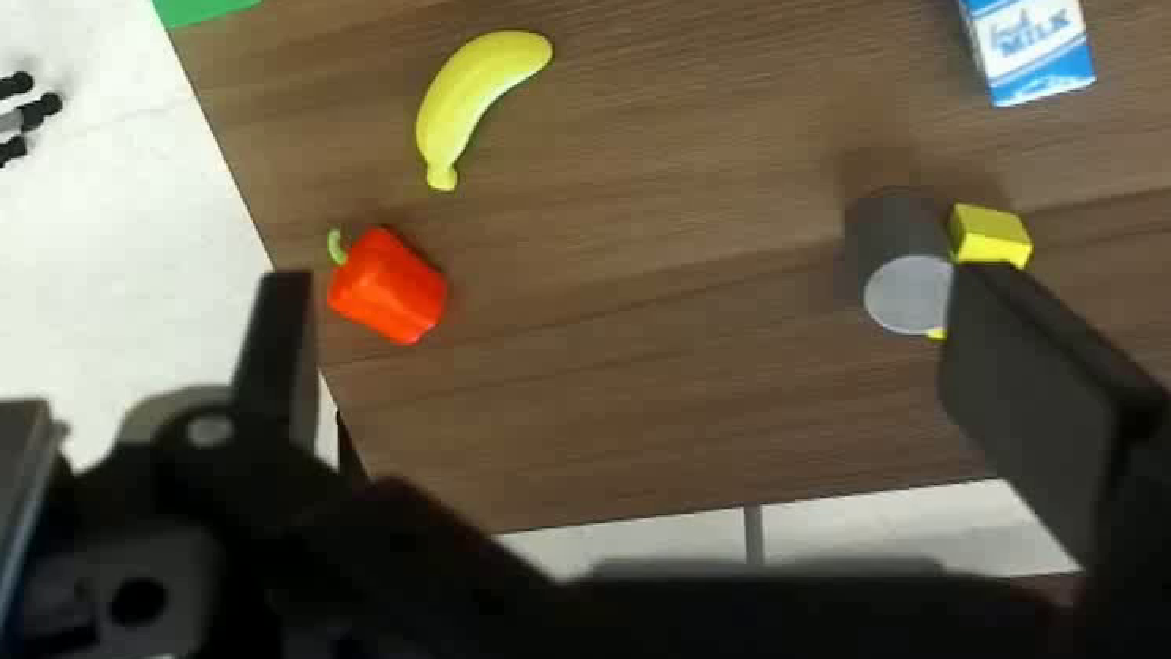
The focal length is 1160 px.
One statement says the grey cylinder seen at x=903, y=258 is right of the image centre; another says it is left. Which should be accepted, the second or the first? the first
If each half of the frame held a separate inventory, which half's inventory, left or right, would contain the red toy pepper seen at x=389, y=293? left
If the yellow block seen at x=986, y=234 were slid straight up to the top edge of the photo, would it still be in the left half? no
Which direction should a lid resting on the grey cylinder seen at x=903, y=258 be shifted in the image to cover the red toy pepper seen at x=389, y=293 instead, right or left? left
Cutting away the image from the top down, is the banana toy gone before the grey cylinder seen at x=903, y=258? yes
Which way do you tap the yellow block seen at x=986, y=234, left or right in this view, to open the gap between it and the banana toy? right
